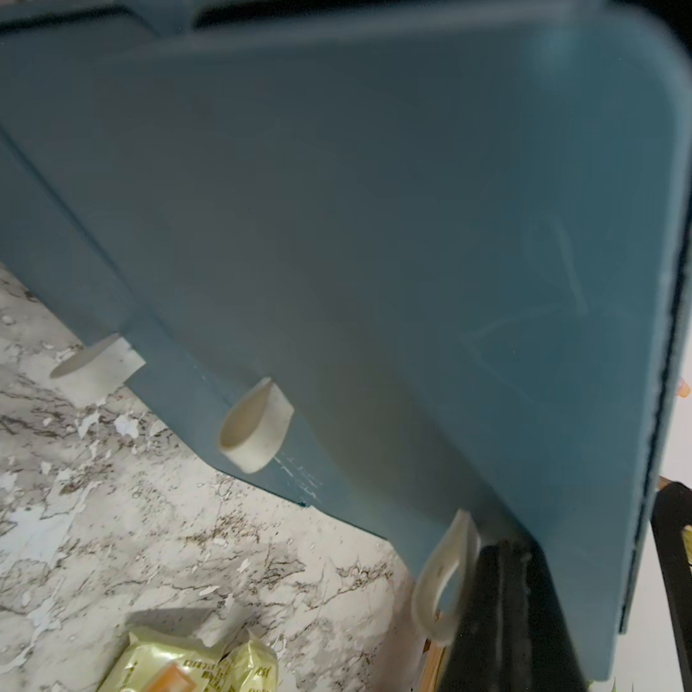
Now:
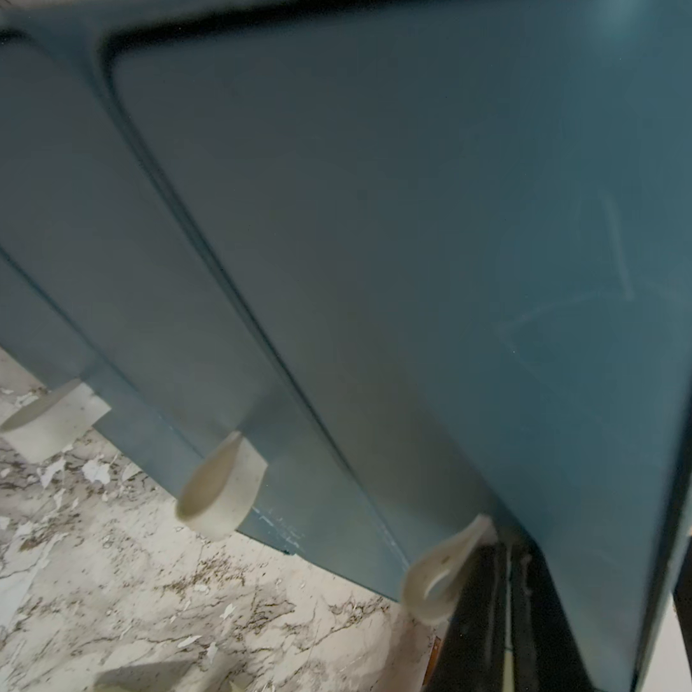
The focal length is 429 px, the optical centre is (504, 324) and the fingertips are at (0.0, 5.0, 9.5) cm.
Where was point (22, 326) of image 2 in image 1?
[69, 280]
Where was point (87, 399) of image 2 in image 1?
[125, 352]
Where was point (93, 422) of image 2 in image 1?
[128, 376]
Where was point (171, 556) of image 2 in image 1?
[193, 509]
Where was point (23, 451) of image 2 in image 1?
[70, 397]
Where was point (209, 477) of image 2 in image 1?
[246, 413]
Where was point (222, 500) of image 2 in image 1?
[256, 436]
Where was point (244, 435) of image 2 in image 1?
[274, 382]
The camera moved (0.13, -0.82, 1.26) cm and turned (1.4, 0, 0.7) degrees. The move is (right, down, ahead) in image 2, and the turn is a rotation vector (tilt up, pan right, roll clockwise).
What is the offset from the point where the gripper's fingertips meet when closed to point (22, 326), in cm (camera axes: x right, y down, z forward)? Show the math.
Match in image 1: (69, 280)
Lens distortion: small
Without the rotation = (69, 280) rotated by (-1.4, 0, -0.7) degrees = (69, 296)
Shift in x = 69 - 22 = 47 px
Pixels from centre = 69 - 504 = -435 px
Depth = (focal length × move right - pixels from centre × move ahead) / shift = (429 × 0.13 - (-435) × 1.26) / 47 = (55.77 - (-548.1)) / 47 = 603.87 / 47 = 12.8 cm
Right of the camera = (x - centre x) × depth / focal length = (22 - 504) × 12.8 / 429 = -14.4 cm
Down from the camera = (y - centre y) × depth / focal length = (326 - 324) × 12.8 / 429 = 0.1 cm
Offset = (right, down, depth) - fingertips = (-14.4, 0.1, 12.8) - (0.0, 5.0, 9.5) = (-14.4, -4.9, 3.3) cm
Between the fingers? no
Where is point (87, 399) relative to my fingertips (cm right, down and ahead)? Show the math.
Match in image 1: (125, 352)
Lens distortion: small
Without the rotation = (125, 352) rotated by (-1.4, 0, -0.7) degrees = (125, 367)
Shift in x = 125 - 87 = 38 px
Pixels from centre = 125 - 504 = -379 px
Depth = (focal length × move right - pixels from centre × move ahead) / shift = (429 × 0.13 - (-379) × 1.26) / 38 = (55.77 - (-477.54)) / 38 = 533.31 / 38 = 14.0 cm
Right of the camera ≈ -13.7 cm
Down from the camera ≈ 2.3 cm
Offset = (right, down, depth) - fingertips = (-13.7, 2.3, 14.0) - (0.0, 5.0, 9.5) = (-13.7, -2.7, 4.5) cm
Between the fingers? no
